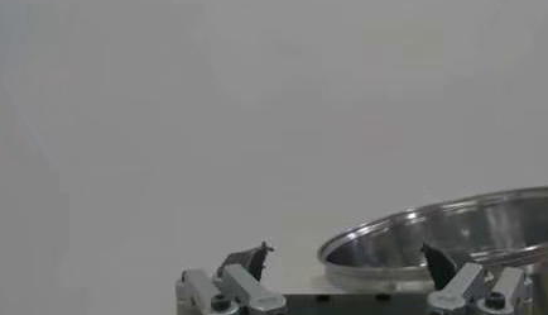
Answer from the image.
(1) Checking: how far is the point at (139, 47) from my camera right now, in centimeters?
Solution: Estimated at 67.0cm.
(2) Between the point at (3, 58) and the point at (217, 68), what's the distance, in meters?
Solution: Somewhere around 0.303m.
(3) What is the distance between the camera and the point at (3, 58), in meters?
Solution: Looks like 0.648m.
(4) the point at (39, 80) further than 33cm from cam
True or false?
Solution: true
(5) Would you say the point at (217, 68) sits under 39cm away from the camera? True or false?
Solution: false
